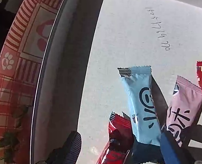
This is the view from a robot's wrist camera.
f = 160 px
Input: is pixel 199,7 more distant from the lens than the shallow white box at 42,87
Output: yes
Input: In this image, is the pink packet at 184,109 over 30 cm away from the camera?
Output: no
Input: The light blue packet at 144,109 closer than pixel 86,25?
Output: yes
